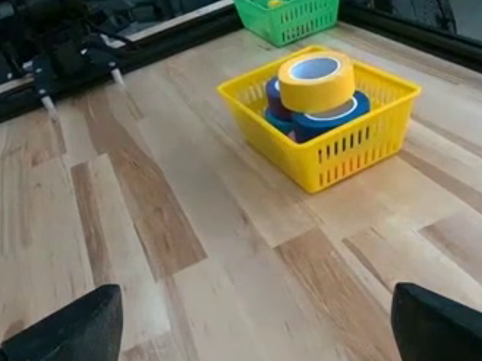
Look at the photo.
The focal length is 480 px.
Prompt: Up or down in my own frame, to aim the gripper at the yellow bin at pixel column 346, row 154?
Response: down

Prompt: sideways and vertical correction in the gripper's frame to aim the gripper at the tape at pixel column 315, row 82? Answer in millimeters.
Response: right 63 millimeters, up 28 millimeters

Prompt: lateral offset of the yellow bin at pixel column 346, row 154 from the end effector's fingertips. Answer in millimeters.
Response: right 87 millimeters

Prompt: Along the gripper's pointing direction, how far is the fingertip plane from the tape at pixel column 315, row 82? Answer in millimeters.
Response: 280 millimeters

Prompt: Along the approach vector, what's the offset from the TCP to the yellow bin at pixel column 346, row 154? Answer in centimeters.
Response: 26.2 centimeters

